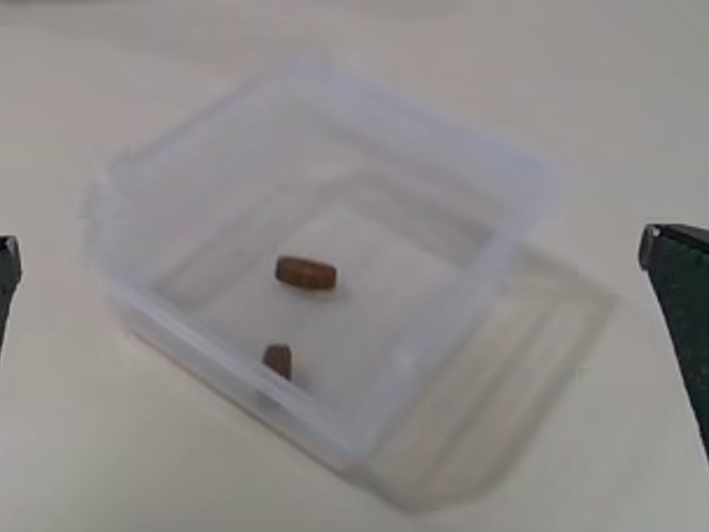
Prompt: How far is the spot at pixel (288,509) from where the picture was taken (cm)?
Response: I'd say 25.0 cm.

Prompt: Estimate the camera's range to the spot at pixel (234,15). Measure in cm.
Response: About 42.6 cm.

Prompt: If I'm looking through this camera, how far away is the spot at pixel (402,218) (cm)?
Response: Looks like 33.9 cm.

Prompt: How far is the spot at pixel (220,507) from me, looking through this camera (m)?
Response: Roughly 0.247 m.

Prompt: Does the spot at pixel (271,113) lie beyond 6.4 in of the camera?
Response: yes

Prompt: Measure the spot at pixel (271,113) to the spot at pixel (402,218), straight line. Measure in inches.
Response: roughly 2.8 in

